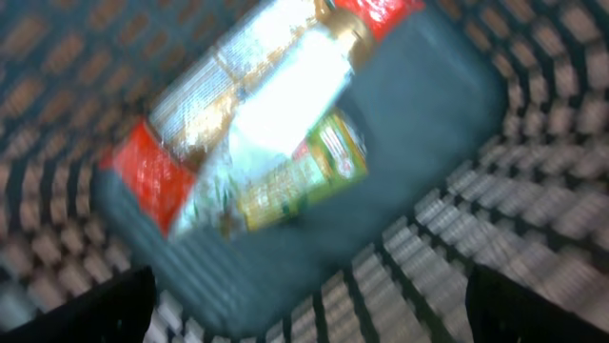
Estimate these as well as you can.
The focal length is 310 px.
Where is the green packet at (324, 168) left-right relative to the gripper fingers, and how far (meters)?
0.016m to the right
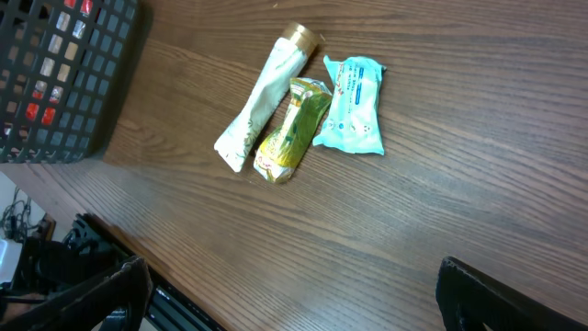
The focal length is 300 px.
Where is the teal wipes pack at (350, 131) left-right relative to the gripper fingers, and how far (meters)?
0.069m to the right
